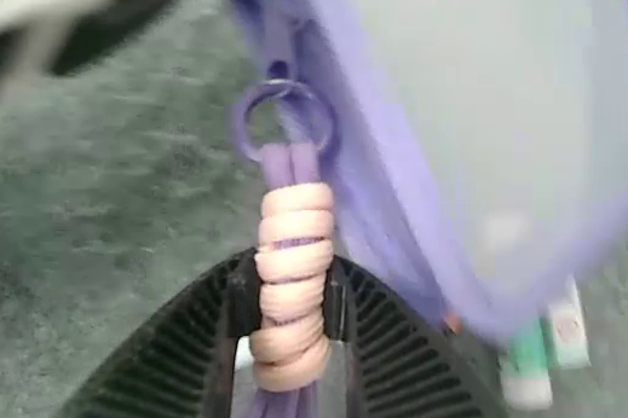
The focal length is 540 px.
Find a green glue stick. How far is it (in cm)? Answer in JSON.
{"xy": [526, 383], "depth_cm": 22.3}
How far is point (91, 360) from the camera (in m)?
0.21
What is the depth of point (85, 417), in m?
0.08
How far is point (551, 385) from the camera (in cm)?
24.1
